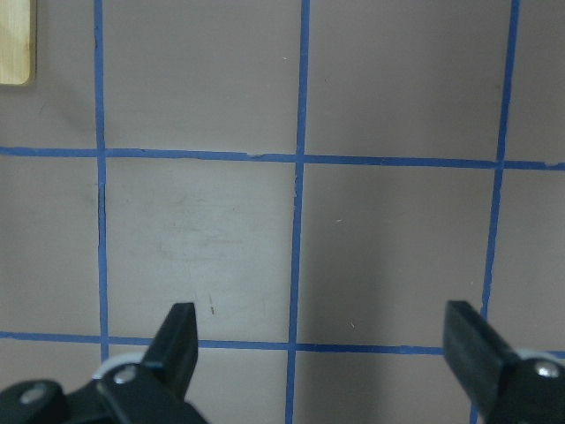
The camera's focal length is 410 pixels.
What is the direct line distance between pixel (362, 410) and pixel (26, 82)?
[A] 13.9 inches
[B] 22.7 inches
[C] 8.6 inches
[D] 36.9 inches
[B]

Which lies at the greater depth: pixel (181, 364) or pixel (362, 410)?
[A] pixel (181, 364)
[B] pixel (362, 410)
[B]

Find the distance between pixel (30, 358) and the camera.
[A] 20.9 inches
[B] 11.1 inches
[A]

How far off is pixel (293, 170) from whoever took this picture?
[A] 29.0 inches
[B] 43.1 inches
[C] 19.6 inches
[C]

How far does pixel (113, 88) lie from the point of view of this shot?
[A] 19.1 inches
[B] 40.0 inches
[A]

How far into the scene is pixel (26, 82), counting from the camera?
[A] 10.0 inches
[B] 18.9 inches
[B]

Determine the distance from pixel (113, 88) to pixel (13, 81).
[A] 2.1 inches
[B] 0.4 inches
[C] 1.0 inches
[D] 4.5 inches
[D]

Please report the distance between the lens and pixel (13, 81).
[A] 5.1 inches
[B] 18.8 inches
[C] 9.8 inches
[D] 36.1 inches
[B]

